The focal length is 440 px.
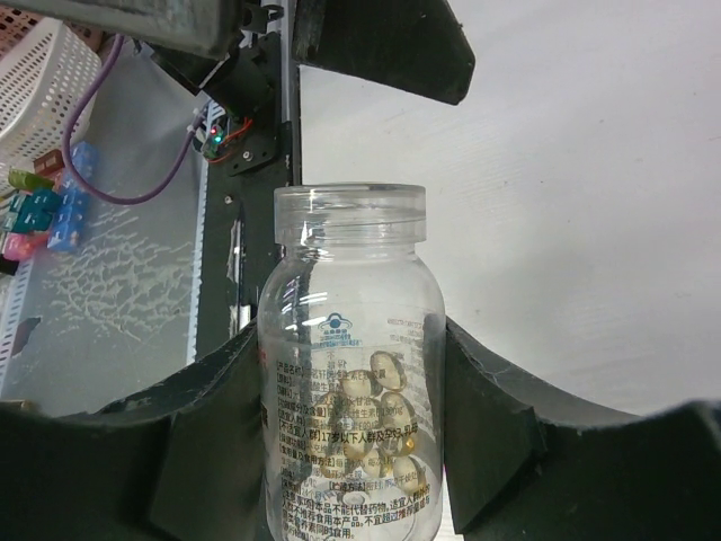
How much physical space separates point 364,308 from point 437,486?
2.05 inches

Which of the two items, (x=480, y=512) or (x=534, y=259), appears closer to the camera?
(x=480, y=512)

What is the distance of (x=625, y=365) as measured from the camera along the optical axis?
0.881 ft

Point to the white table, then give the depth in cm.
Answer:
(586,225), 30.6 cm

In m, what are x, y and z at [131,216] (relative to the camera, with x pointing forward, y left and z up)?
(0.565, 0.296, 0.071)

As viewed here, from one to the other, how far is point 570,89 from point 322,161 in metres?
0.230

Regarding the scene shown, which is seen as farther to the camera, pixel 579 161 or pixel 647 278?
pixel 579 161

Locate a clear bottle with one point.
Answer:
(352, 361)

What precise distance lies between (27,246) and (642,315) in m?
0.759

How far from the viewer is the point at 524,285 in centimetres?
31.3

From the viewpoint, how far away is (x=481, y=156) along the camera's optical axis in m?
0.363

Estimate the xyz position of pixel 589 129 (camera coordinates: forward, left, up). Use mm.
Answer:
(327, -172, 107)

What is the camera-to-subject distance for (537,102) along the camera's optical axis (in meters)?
0.355

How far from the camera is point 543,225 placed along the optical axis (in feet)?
1.050

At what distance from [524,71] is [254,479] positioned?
380 millimetres

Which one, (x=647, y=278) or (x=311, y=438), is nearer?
(x=311, y=438)

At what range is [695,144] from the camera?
0.953 ft

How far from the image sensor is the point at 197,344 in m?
0.435

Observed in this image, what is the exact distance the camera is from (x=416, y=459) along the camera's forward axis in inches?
4.13
